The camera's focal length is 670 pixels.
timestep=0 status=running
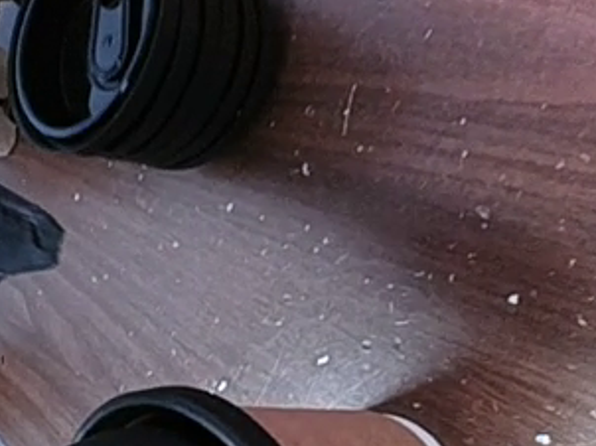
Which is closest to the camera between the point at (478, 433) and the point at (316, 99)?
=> The point at (478, 433).
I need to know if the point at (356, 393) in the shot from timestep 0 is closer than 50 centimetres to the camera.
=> Yes.
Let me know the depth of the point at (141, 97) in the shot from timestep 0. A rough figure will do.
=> 22 centimetres.
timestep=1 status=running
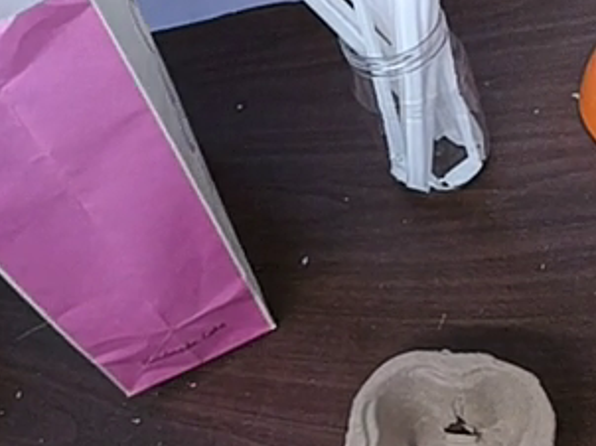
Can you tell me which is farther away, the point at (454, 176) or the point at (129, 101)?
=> The point at (454, 176).
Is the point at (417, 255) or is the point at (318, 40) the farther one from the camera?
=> The point at (318, 40).
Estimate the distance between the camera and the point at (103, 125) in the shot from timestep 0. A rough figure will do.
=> 22 centimetres.
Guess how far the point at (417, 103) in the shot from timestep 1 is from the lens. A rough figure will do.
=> 38 centimetres.
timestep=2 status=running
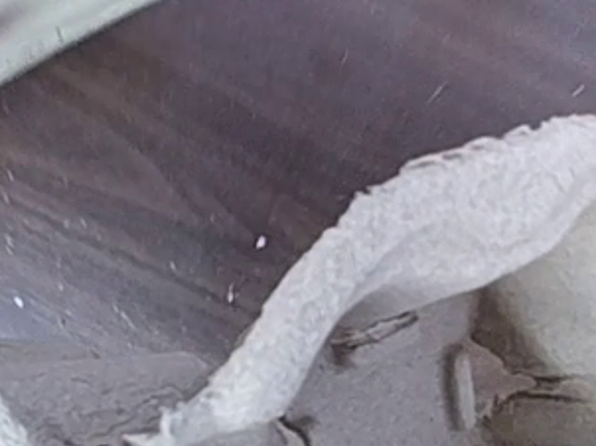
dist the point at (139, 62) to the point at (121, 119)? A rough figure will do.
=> 3 centimetres.
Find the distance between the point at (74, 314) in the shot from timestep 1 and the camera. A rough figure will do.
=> 37 centimetres.
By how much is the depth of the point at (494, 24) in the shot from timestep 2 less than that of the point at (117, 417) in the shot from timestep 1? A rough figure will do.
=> 14 centimetres.
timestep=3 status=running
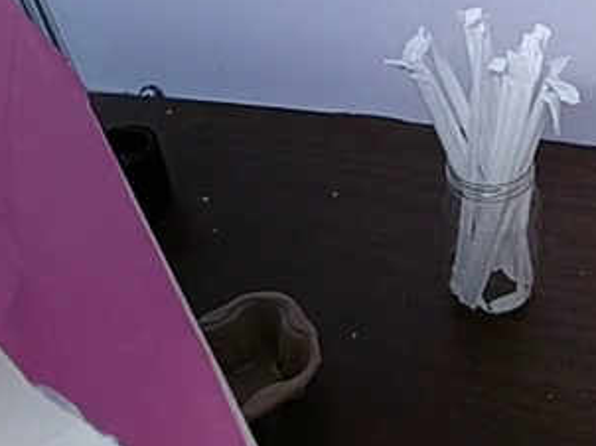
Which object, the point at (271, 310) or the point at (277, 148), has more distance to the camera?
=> The point at (277, 148).
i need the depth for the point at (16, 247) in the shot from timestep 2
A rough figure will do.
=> 28 centimetres.
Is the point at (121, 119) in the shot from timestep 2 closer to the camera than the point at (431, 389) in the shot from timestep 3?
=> Yes.
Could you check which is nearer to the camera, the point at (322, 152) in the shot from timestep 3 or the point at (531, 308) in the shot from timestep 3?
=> The point at (531, 308) in the shot from timestep 3.
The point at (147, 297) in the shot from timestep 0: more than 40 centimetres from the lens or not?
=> No.
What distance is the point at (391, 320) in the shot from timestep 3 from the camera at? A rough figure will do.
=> 52 centimetres.
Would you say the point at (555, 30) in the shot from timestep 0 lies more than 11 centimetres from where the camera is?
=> Yes.
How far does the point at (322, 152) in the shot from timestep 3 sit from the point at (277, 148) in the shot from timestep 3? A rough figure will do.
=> 5 centimetres.
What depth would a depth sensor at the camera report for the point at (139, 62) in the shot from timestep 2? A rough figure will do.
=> 29 centimetres.
